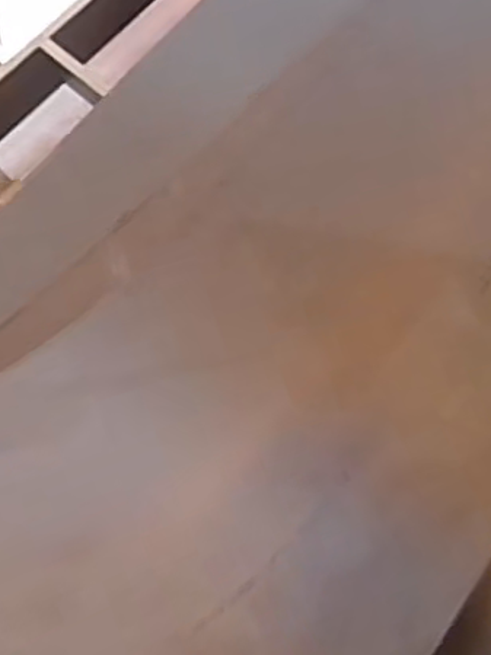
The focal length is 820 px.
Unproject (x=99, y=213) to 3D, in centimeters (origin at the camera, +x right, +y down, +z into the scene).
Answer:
(-20.8, -16.7, 119.6)

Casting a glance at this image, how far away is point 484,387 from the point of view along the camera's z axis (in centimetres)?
101.4

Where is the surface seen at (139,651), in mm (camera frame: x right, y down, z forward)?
(-85, 265, 754)

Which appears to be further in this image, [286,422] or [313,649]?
[286,422]

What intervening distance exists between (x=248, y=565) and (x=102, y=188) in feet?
1.844

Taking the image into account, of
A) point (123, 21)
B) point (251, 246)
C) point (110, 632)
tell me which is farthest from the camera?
point (123, 21)

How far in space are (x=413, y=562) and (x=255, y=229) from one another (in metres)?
0.474

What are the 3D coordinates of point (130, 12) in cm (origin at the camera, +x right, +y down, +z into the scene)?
(-21.3, -57.5, 145.4)

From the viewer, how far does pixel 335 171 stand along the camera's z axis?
3.648ft

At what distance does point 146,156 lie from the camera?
1203 millimetres

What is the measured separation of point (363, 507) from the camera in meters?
0.987

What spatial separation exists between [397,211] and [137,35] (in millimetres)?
690

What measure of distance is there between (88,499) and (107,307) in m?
0.344

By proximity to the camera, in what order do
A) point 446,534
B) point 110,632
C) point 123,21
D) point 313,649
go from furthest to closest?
point 123,21, point 446,534, point 313,649, point 110,632

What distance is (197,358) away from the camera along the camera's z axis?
114.2cm

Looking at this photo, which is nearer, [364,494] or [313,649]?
[313,649]

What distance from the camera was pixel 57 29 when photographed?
133.6 centimetres

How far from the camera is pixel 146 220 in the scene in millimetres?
1187

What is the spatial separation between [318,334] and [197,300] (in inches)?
7.18

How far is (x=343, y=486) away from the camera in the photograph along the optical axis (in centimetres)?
100.0

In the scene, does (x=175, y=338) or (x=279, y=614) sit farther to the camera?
(x=175, y=338)

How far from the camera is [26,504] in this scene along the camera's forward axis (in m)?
0.887

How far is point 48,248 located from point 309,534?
549 millimetres
